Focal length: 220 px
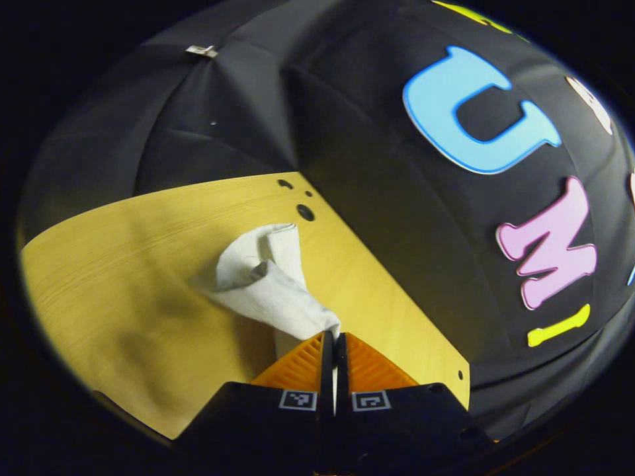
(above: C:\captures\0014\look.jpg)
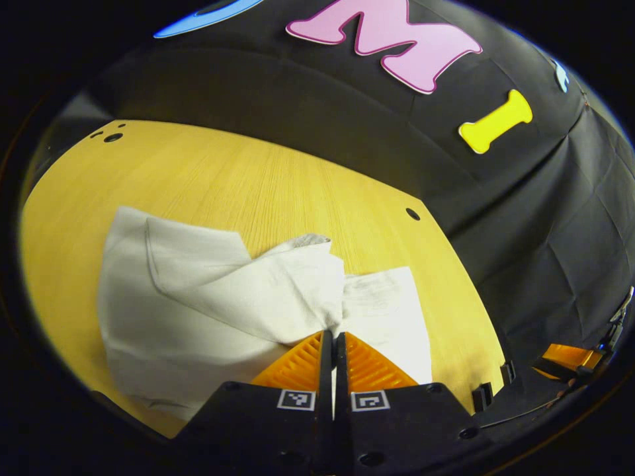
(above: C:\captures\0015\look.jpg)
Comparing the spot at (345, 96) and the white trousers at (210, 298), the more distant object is the spot at (345, 96).
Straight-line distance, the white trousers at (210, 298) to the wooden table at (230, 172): 285 millimetres.
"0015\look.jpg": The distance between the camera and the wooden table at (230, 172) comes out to 357 millimetres.
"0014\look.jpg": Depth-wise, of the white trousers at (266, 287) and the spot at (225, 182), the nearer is the white trousers at (266, 287).
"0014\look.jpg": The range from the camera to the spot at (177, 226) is 254 millimetres.
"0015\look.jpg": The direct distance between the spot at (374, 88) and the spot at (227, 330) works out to 512 millimetres.
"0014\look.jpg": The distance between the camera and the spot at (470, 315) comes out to 487 millimetres.
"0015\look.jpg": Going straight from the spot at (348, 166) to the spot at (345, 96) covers 253 millimetres.
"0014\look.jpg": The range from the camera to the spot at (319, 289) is 375 millimetres.
